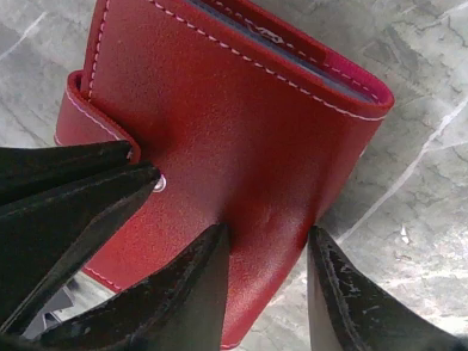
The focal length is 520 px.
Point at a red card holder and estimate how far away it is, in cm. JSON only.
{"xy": [240, 105], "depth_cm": 12.4}
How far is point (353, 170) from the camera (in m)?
0.14
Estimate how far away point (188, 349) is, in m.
0.09
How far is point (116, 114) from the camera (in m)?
0.14
